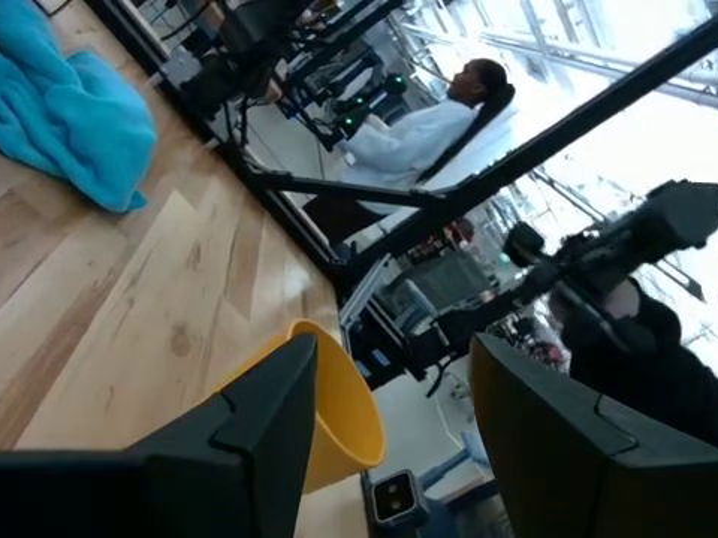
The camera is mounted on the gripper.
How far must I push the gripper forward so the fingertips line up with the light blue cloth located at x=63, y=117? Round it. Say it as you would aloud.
Eleven inches
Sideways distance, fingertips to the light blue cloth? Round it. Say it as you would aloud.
Left by nine inches
